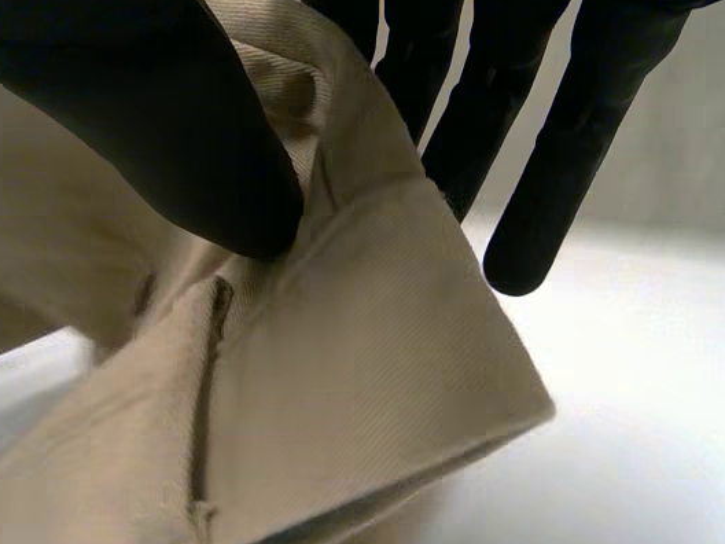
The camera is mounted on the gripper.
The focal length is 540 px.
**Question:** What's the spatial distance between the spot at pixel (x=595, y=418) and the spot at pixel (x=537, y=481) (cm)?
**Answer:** 7.0 cm

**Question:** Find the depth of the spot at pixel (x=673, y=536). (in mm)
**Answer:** 240 mm

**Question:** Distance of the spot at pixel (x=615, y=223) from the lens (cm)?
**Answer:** 65.6 cm

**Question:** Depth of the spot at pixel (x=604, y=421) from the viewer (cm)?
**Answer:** 31.7 cm

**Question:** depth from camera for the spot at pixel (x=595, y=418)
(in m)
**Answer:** 0.320 m

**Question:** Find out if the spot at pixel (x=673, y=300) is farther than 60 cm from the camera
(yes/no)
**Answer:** no

